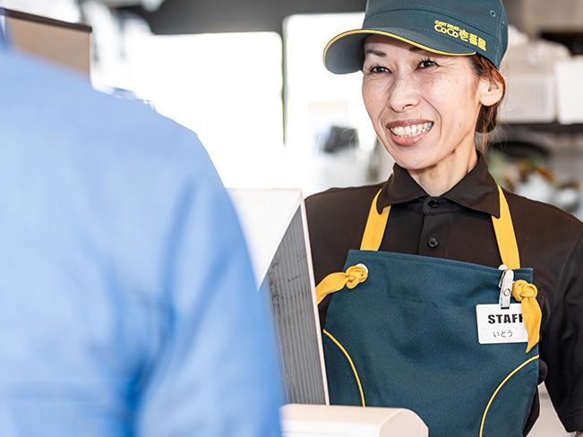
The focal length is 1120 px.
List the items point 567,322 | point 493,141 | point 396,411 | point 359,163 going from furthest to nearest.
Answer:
point 359,163 → point 493,141 → point 567,322 → point 396,411

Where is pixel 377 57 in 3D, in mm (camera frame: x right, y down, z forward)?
(140, -263, 1848)

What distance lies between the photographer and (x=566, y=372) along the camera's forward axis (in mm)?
1786

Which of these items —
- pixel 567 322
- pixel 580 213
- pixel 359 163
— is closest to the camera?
pixel 567 322

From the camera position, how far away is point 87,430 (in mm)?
701

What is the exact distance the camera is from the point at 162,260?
70cm

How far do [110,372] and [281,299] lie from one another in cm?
73

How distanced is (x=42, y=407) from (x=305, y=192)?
16.7 ft

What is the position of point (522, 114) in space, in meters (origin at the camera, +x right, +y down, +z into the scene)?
(0.63, -0.28, 3.09)

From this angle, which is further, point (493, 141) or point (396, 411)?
point (493, 141)

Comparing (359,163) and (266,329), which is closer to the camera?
(266,329)

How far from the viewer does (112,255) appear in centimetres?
70

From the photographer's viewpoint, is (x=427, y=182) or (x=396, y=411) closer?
(x=396, y=411)

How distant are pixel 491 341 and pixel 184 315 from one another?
3.53 feet

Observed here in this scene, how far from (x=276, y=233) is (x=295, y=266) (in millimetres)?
95

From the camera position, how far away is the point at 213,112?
6228 millimetres

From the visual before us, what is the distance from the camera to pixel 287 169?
5.92 metres

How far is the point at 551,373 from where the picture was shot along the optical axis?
1.81m

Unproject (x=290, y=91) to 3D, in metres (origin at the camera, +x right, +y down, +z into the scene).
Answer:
(-0.01, -0.67, 5.96)

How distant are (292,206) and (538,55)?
193cm

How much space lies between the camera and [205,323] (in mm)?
710

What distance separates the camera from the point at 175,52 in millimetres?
6196

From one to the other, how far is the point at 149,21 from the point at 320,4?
96 centimetres
